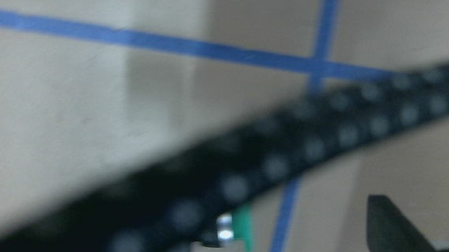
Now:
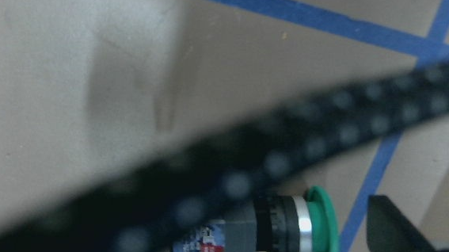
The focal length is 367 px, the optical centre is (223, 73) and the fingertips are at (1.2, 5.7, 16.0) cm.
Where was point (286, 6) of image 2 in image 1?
[184, 45]
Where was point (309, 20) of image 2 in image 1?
[205, 53]
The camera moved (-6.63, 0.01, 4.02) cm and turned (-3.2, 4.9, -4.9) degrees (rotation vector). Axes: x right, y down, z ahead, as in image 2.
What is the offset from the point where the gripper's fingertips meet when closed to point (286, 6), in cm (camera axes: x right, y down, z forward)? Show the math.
Match in image 1: (184, 45)
Lens distortion: small
Corrected for the turn = (184, 45) rotated by (3.2, -4.9, 4.9) degrees = (155, 19)
Disparity in x = 155 - 286 = -131 px
Pixels from centre = 155 - 223 = -68 px
Depth = (focal length * move right - pixels from centre * move ahead) / disparity = (367 * (-6.63) - (-68) * 4.02) / (-131) = (-2433.21 - (-273.36)) / (-131) = -2159.85 / (-131) = 16.5 cm
Right of the camera = (x - centre x) * depth / focal length = (286 - 223) * 16.5 / 367 = 2.8 cm
Down from the camera = (y - centre y) * depth / focal length = (6 - 73) * 16.5 / 367 = -3.0 cm
From the fingertips = (right, down, depth) - fingertips = (2.8, -3.0, 16.5) - (1.2, 5.7, 16.0) = (1.6, -8.7, 0.5) cm
If I closed now, would that point be between the fingertips? no
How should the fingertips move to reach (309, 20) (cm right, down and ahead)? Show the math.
Match in image 1: (205, 53)
Lens distortion: small
Corrected for the turn = (205, 53) rotated by (3.2, -4.9, 4.9) degrees = (176, 29)
Disparity in x = 176 - 309 = -133 px
Pixels from centre = 176 - 223 = -47 px
Depth = (focal length * move right - pixels from centre * move ahead) / disparity = (367 * (-6.63) - (-47) * 4.02) / (-133) = (-2433.21 - (-188.94)) / (-133) = -2244.27 / (-133) = 16.9 cm
Right of the camera = (x - centre x) * depth / focal length = (309 - 223) * 16.9 / 367 = 4.0 cm
Down from the camera = (y - centre y) * depth / focal length = (20 - 73) * 16.9 / 367 = -2.4 cm
From the fingertips = (right, down, depth) - fingertips = (4.0, -2.4, 16.9) - (1.2, 5.7, 16.0) = (2.8, -8.1, 0.9) cm
If I closed now, would that point be between the fingertips? no
